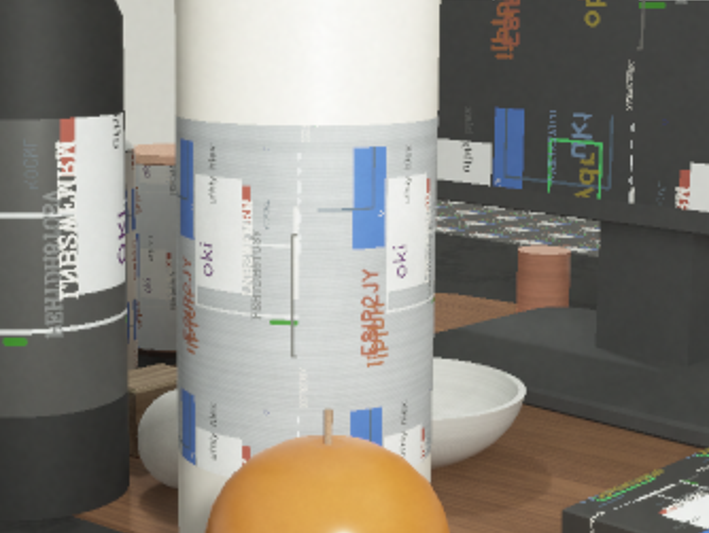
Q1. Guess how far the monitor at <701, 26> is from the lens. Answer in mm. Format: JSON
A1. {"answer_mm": 703}

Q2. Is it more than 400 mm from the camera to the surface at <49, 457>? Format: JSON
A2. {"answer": true}

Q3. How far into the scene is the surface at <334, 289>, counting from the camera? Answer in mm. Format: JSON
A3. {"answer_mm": 456}

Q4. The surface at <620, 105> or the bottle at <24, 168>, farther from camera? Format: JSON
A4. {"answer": "surface at <620, 105>"}

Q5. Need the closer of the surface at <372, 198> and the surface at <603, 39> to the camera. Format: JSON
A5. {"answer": "surface at <372, 198>"}

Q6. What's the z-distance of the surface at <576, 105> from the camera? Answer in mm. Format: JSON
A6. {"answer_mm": 758}

